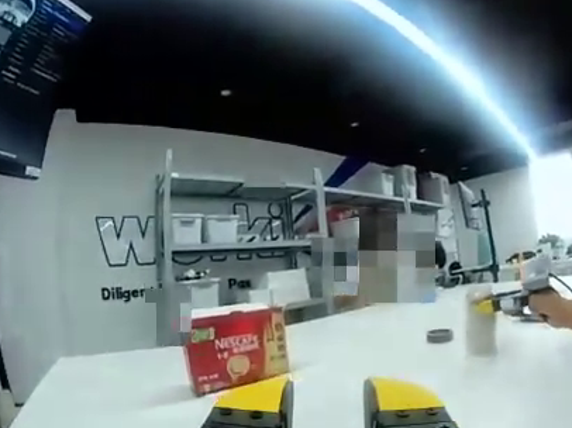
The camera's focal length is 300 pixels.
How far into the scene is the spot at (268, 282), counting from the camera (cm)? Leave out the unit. 261.2
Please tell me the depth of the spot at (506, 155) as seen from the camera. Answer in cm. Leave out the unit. 421.8
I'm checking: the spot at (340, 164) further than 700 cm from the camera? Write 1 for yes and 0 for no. 0
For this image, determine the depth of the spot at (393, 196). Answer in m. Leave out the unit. 3.721
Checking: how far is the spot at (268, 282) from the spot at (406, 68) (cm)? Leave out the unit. 242.3
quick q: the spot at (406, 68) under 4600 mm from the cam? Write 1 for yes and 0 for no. 1
